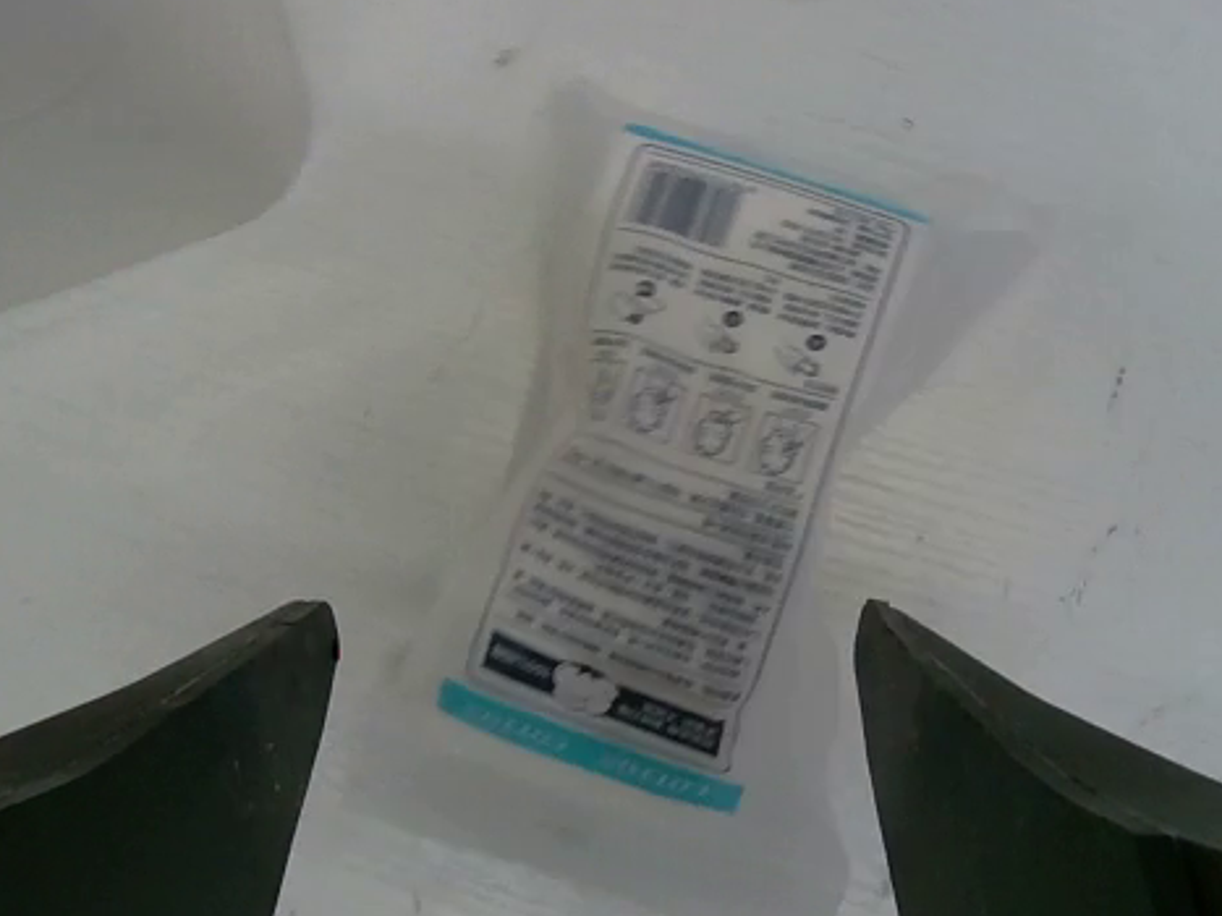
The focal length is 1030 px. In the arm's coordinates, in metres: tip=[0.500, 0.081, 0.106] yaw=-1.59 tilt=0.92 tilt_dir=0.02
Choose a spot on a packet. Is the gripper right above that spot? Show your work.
Packet: at (705, 477)
Going straight down, the gripper lands at: (612, 617)
Gap right in the image ≈ 0.017 m
Gap up in the image ≈ 0.025 m
Image right, in the arm's axes = (cos(yaw), sin(yaw)) = (cos(-1.59), sin(-1.59)) = (-0.019, -1.000)
Image up, in the arm's axes = (-sin(yaw), cos(yaw)) = (1.000, -0.019)
Move = gap right · image right + gap up · image up = 0.017 · (-0.019, -1.000) + 0.025 · (1.000, -0.019) = (0.025, -0.017) m
Target = tip + move = (0.500, 0.081) + (0.025, -0.017) = (0.525, 0.064) m
Length of the move = √(0.025² + (-0.017)²) = 0.030 m
Lined up (within 0.02 m)? 0.030 ≥ 0.02, so no
